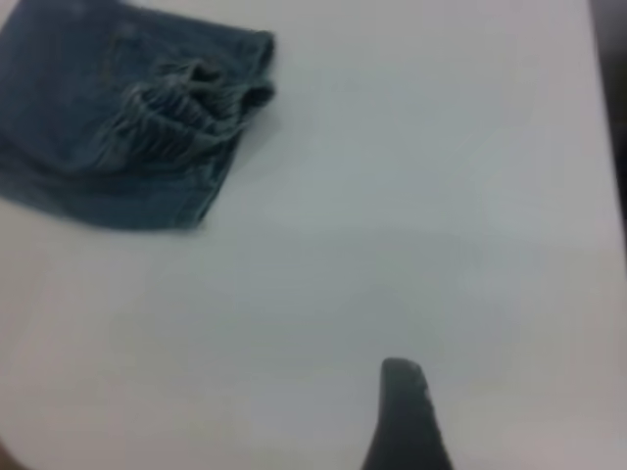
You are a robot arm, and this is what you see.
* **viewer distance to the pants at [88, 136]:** 0.49 metres
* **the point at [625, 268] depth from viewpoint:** 0.46 metres
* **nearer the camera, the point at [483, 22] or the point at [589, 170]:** The point at [589, 170]
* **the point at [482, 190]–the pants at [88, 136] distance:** 0.32 metres
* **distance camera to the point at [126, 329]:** 0.44 metres
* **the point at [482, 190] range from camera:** 0.49 metres
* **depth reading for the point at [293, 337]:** 0.43 metres
